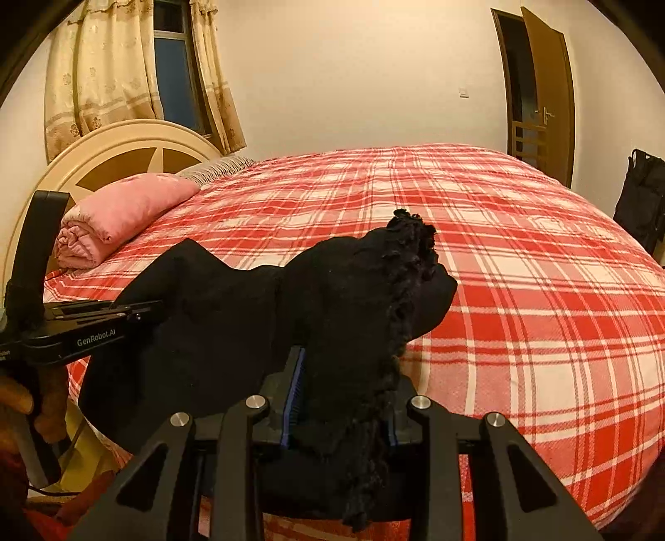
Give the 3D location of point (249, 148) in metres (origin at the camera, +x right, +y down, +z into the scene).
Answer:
(-0.764, -1.224, 1.945)

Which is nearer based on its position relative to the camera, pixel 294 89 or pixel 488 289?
pixel 488 289

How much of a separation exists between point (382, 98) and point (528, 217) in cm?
204.5

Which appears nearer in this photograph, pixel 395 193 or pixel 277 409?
pixel 277 409

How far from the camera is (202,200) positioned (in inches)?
32.55

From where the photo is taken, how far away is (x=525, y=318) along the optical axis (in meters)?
0.202

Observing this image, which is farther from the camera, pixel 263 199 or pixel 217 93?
pixel 217 93

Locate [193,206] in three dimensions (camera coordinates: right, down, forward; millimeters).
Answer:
(-503, -283, 774)

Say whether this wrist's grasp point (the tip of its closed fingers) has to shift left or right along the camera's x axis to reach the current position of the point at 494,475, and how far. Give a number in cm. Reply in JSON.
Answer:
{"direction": "right", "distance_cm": 3.9}

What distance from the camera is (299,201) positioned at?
60.1cm

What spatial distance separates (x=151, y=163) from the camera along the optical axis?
108.0 cm

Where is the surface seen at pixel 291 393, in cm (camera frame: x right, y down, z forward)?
(-1.5, 3.6, 8.0)

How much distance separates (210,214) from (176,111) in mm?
1442

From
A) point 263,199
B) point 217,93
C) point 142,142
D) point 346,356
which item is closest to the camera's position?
point 346,356

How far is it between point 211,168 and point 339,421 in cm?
144.8

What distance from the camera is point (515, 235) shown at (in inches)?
13.17

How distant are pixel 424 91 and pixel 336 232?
2.216 metres

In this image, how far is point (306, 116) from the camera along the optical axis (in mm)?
1887

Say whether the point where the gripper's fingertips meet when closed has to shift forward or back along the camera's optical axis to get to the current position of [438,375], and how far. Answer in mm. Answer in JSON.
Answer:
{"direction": "forward", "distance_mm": 54}

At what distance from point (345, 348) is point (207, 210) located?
765mm

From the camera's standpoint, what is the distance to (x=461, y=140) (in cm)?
188.0

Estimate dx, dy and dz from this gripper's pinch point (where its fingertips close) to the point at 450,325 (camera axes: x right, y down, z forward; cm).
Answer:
(10.6, -0.1, 8.8)

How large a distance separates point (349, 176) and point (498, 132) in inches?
84.28

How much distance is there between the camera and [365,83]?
1707mm

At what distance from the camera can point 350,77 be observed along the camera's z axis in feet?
5.518

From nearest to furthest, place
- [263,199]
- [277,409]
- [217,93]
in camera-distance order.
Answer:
[277,409]
[263,199]
[217,93]

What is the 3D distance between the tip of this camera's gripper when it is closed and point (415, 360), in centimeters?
9.8
